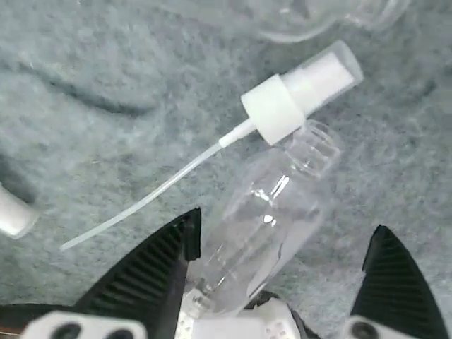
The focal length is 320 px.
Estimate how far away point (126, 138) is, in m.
0.149
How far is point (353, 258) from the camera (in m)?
0.189
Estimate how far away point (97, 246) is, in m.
0.188
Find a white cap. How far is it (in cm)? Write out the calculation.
Pixel: (278, 105)
Opposite edges: (272, 76), (302, 124)
Apparent size = √((302 − 272)² + (124 − 76)²) = 57 px
Physical size ≈ 2.3 cm
Depth = focal length × physical size ÷ apparent size = 320 × 2.3 ÷ 57 = 12.9 cm
